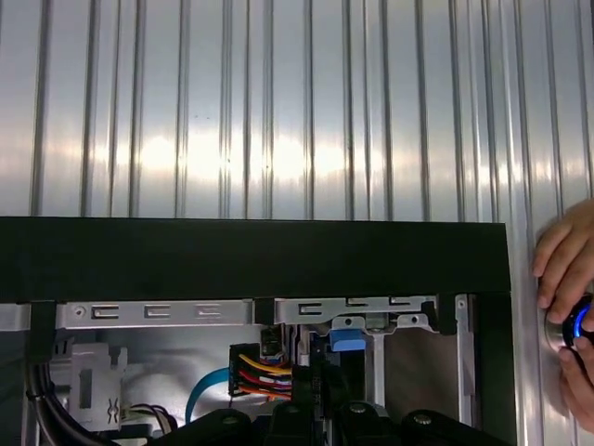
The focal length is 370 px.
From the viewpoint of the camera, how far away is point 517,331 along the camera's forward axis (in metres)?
0.378

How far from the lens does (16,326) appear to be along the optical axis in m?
0.154

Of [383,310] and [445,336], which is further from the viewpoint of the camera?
[445,336]

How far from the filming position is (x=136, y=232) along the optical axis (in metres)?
0.160

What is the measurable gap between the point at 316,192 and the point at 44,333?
251 mm

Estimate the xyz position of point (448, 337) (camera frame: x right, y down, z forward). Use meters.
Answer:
(0.083, 0.060, 0.200)

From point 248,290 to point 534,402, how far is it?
372 mm

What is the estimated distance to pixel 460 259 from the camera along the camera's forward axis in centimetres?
18.2

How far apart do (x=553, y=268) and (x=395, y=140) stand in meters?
0.203

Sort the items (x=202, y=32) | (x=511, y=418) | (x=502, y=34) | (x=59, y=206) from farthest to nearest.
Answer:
(x=502, y=34) > (x=202, y=32) > (x=59, y=206) > (x=511, y=418)

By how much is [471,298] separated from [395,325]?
0.041 meters

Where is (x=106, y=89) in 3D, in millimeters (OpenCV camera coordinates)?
(-175, -126, 333)

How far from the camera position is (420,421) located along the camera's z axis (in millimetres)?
104

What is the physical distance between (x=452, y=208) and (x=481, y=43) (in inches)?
7.43

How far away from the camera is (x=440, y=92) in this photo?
38.6 centimetres

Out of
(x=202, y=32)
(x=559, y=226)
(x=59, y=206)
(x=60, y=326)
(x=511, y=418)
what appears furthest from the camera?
(x=559, y=226)

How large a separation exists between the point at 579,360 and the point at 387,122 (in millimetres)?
302

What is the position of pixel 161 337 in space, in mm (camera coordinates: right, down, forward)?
(-119, 97, 320)

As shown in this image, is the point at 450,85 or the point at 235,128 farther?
the point at 450,85

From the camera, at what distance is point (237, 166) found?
346 mm

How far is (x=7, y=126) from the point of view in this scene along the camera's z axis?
12.48 inches

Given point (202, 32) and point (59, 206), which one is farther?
point (202, 32)

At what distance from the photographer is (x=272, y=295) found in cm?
16.7
